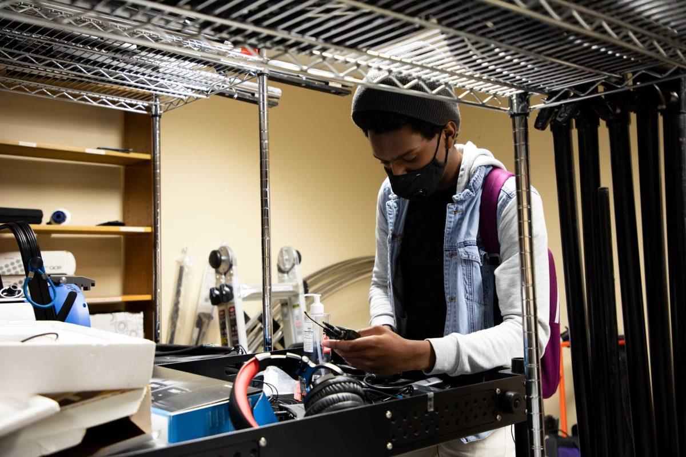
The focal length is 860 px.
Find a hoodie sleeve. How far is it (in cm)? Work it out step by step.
Pixel: (508, 301)
Opposite edges: (470, 373), (539, 196)
Size in pixels = sqrt((539 - 470)^2 + (373 - 196)^2) = 190 px
True size: about 36.3 cm
Distance = focal length * true size / size in pixels = 860 * 36.3 / 190 = 164.3 cm
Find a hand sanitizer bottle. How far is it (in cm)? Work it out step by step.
Pixel: (315, 332)
Opposite edges: (315, 293), (316, 376)
Size in pixels = sqrt((316 - 315)^2 + (376 - 293)^2) = 83 px
True size: about 15.9 cm
Distance = focal length * true size / size in pixels = 860 * 15.9 / 83 = 164.7 cm
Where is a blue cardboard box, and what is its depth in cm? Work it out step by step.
Pixel: (196, 404)
Opposite edges: (151, 399), (274, 414)
Size in pixels = sqrt((274 - 151)^2 + (414 - 399)^2) = 124 px
True size: about 18.7 cm
Distance = focal length * true size / size in pixels = 860 * 18.7 / 124 = 129.7 cm
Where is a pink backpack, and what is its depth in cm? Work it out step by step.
Pixel: (493, 252)
Opposite edges: (485, 178), (557, 385)
Size in pixels = sqrt((557 - 485)^2 + (385 - 178)^2) = 219 px
True size: about 45.5 cm
Distance = focal length * true size / size in pixels = 860 * 45.5 / 219 = 178.7 cm
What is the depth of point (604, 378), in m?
1.633
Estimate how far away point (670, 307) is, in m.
1.553
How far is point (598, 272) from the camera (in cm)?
165.9
